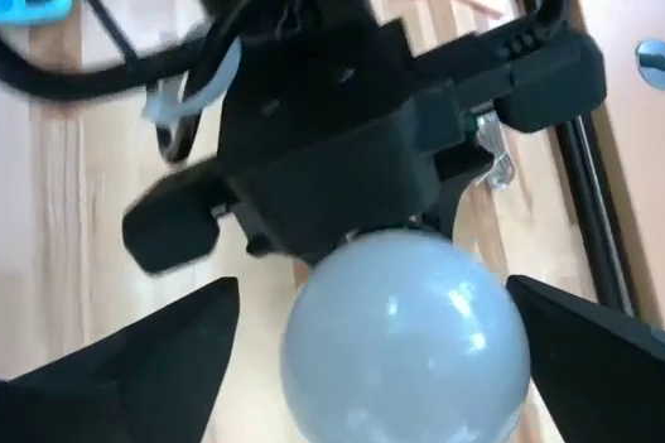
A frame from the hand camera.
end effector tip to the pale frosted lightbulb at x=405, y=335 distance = 2.4 centimetres
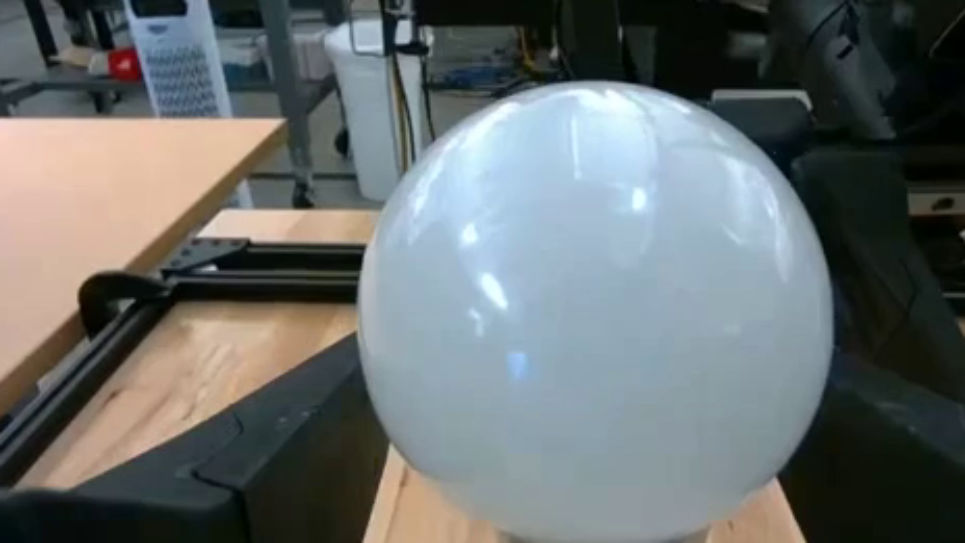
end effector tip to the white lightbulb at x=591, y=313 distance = 4.7 centimetres
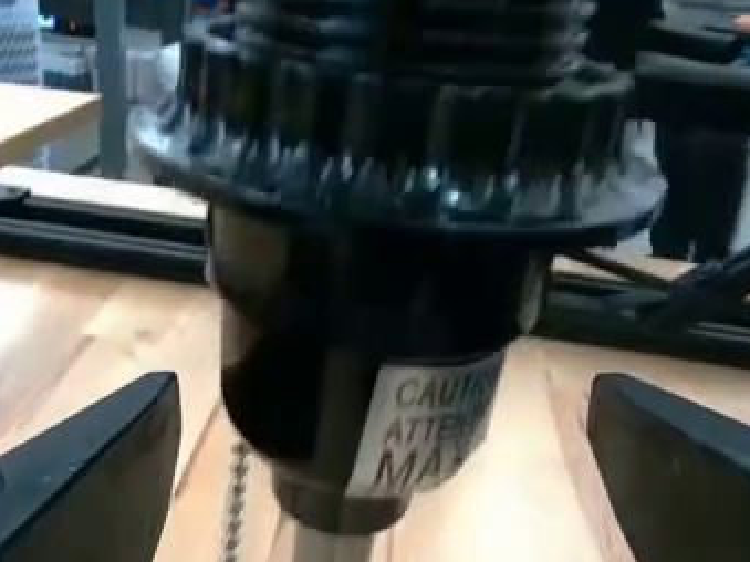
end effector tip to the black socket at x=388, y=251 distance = 5.4 centimetres
